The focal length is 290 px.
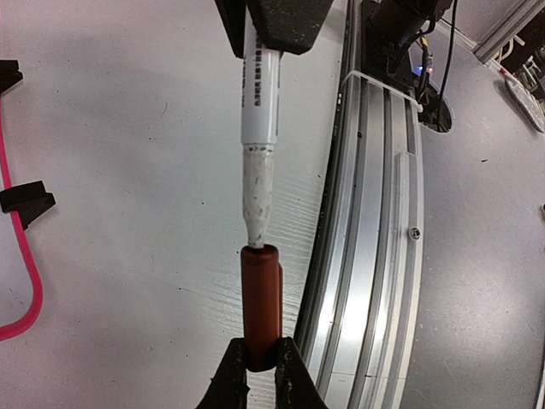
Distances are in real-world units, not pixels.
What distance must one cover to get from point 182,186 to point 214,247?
51 mm

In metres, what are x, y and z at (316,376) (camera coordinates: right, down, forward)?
(0.031, 0.118, 0.176)

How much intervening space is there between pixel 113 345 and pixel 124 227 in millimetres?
82

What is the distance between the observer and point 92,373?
5.73 inches

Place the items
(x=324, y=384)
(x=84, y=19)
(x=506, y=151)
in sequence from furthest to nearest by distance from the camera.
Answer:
1. (x=506, y=151)
2. (x=84, y=19)
3. (x=324, y=384)

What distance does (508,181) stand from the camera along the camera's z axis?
322mm

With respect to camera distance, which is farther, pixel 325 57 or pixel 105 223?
pixel 325 57

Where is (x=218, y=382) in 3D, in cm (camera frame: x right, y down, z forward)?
(-1.4, 4.7, 6.5)

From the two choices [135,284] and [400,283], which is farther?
[400,283]

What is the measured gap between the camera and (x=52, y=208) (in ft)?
0.568

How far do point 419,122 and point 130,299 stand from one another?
12.96 inches

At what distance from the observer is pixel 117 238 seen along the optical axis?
0.597 ft

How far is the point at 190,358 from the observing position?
169mm

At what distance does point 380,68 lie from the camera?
30.2 centimetres

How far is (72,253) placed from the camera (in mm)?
168

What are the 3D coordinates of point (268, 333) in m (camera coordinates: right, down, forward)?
(-0.001, 0.038, 0.081)

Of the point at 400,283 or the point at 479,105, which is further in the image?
the point at 479,105

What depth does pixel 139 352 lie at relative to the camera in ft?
0.527

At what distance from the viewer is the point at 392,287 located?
21.2 cm

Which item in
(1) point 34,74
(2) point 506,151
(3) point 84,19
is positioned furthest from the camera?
(2) point 506,151

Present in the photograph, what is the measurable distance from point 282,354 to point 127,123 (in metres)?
0.211

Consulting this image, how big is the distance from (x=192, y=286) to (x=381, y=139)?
0.702ft

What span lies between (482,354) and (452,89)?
35.3cm
